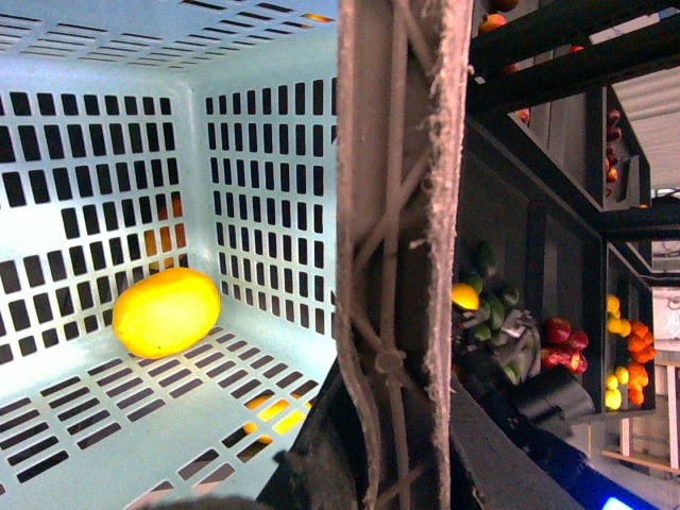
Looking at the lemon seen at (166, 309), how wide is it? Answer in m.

0.078 meters

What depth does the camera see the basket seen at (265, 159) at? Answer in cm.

29.8 centimeters

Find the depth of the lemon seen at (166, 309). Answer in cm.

30.4 centimeters

